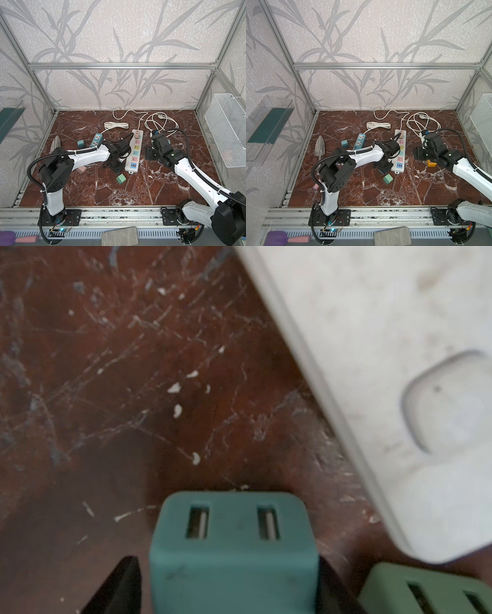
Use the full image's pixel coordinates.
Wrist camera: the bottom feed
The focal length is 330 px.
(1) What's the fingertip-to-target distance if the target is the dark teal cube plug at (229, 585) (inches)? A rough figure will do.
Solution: 1 inch in a straight line.
